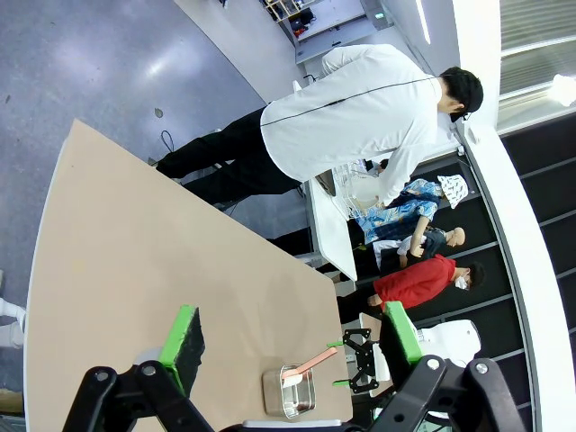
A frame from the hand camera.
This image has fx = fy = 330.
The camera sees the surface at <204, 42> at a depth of 8.4 feet.
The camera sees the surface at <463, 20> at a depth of 7.8 feet.
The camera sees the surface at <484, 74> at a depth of 9.8 feet.
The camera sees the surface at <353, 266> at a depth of 5.9 feet.
